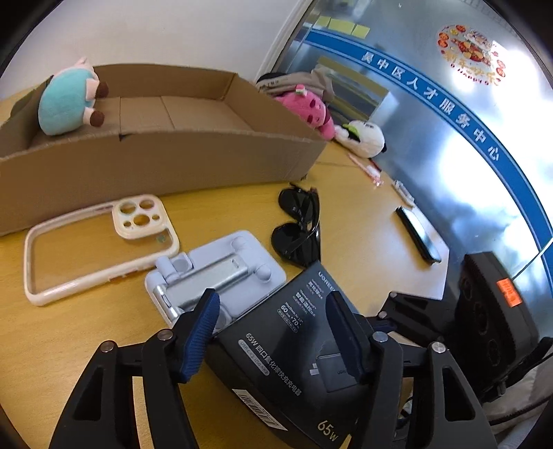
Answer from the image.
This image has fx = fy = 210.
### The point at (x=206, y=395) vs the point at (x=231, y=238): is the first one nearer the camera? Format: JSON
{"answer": true}

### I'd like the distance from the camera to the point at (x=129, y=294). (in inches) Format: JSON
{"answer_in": 4.9}

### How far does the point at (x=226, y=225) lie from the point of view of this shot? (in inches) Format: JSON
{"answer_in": 8.2}

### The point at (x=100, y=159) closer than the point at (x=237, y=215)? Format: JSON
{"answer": true}

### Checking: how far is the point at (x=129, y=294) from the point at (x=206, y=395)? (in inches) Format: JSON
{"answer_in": 3.5}

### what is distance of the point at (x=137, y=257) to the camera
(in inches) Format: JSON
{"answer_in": 5.6}

